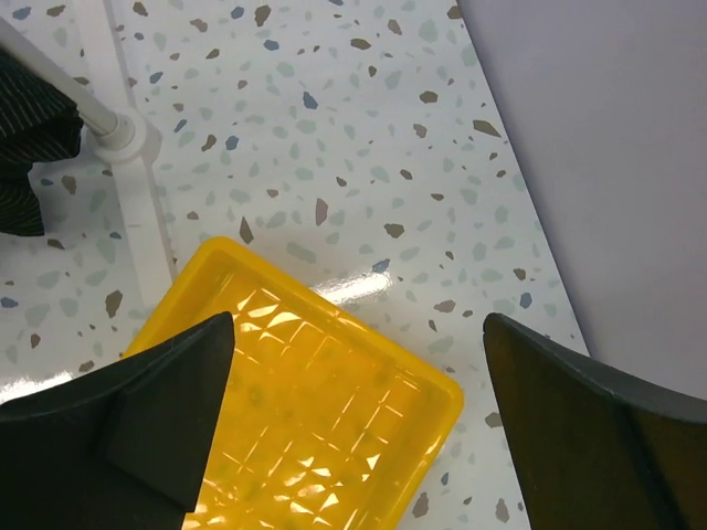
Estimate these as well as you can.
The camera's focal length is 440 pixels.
Input: What's the lateral misalignment of the striped fabric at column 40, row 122 relative to the jaws? Measure in centimeters. Roughly is fine.
Output: 19 cm left.
Input: how far ahead of the gripper tips is the striped fabric along its axis
Measure in centimeters. Roughly is fine.
Output: 15 cm.
